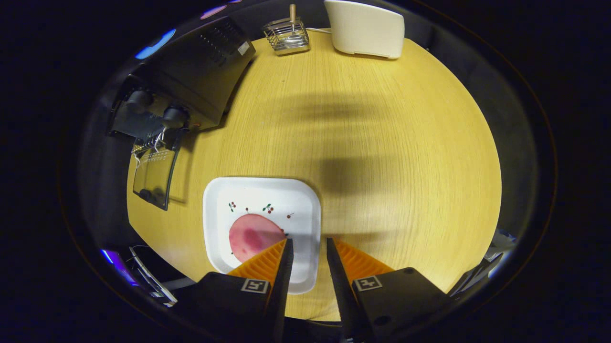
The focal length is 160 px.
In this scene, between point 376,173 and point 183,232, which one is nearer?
point 376,173

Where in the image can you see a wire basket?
(286, 36)

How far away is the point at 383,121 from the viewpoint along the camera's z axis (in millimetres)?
153

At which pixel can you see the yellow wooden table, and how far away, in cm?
(382, 143), 15.3 cm

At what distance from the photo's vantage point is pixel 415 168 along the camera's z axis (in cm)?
14.3

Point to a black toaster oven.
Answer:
[191, 81]

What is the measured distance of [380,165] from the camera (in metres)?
0.153

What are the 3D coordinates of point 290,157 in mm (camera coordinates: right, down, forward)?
(-21, -26, 175)

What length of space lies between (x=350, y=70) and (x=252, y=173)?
21.6 centimetres

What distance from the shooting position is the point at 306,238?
165 mm

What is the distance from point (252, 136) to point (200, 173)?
11.6 cm

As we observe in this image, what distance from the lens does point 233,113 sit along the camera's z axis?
0.664ft

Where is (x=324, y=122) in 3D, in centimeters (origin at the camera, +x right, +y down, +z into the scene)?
(1.7, -7.2, 16.8)

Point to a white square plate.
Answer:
(260, 200)

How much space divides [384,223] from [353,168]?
76mm

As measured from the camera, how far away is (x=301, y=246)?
0.542 ft

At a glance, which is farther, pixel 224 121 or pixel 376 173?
pixel 224 121

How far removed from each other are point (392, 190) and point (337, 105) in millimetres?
127

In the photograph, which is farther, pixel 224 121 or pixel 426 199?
pixel 224 121

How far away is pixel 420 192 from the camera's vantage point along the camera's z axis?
0.459 feet

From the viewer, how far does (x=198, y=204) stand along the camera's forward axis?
20.4 cm

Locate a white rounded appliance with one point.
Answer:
(365, 28)
